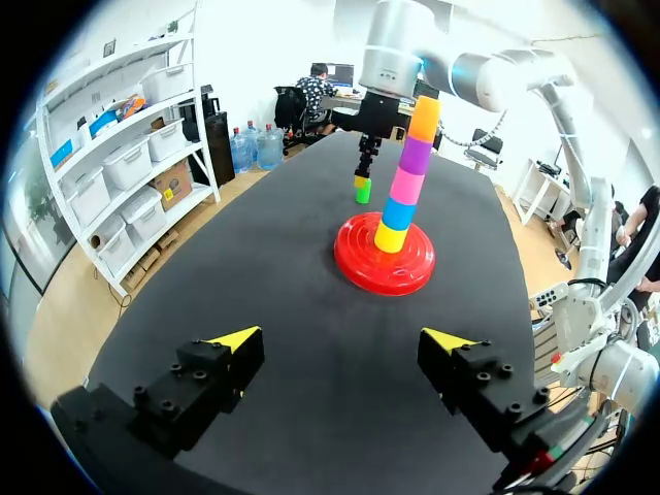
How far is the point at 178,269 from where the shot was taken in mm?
298

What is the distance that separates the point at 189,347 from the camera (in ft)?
0.21

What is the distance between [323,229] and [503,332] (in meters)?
0.37

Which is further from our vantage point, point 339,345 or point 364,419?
point 339,345

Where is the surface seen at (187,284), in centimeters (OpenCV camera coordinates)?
(-24.5, 5.2, 28.3)

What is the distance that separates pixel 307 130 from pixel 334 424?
7.452 ft

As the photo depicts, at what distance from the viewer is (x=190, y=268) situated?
30.4 centimetres

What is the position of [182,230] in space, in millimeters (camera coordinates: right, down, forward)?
(-1179, -160, 1304)

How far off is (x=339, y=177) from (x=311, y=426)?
0.53 m

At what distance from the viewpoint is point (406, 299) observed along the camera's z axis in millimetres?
307

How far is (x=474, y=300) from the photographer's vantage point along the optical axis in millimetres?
312

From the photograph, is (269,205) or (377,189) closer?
(269,205)

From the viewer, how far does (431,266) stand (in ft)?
1.09

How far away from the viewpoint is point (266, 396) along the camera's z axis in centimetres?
19.7

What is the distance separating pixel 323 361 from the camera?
236 millimetres

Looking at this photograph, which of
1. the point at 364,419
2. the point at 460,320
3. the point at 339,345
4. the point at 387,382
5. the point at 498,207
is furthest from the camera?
the point at 498,207

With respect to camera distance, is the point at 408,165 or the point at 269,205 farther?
the point at 269,205

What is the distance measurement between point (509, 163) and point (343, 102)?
2.16 metres

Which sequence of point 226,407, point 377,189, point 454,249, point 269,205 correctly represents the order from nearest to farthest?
point 226,407, point 454,249, point 269,205, point 377,189

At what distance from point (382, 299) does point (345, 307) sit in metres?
0.06

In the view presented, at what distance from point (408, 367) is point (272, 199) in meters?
0.41

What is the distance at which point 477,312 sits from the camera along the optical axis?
29.5cm

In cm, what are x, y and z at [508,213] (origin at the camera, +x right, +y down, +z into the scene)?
(182.3, -41.0, 180.5)
